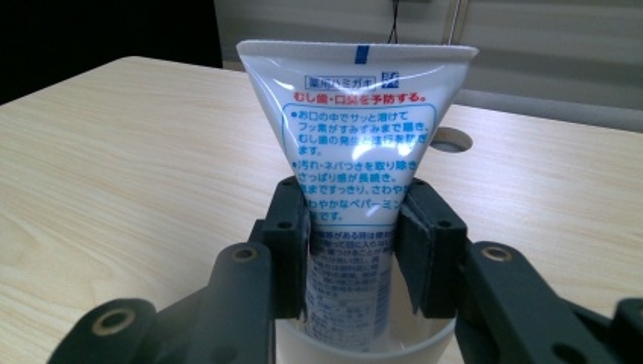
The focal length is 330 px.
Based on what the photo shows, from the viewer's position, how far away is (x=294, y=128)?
0.279 ft

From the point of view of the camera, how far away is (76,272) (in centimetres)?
22.6

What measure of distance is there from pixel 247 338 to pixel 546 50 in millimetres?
1518

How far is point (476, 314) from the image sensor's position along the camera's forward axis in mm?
66

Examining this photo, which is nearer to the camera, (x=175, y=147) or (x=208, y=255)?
(x=208, y=255)

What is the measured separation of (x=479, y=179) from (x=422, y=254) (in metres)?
0.25

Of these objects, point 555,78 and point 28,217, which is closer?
point 28,217

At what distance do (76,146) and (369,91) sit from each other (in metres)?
0.39

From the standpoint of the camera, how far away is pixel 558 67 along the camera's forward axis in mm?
1228

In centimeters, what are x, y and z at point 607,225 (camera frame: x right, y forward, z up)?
(21.8, 24.9, -3.3)

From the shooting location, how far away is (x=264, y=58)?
8.2 cm

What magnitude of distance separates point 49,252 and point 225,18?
154.6 cm

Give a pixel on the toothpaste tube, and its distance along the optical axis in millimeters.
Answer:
[357, 144], 85 millimeters

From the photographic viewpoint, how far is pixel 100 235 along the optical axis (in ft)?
0.83

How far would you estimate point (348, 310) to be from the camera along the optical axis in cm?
9.3

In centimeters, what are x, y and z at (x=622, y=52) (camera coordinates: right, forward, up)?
(104.8, 114.1, 45.0)

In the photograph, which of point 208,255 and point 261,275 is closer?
point 261,275

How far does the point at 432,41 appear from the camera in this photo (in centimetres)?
130.0
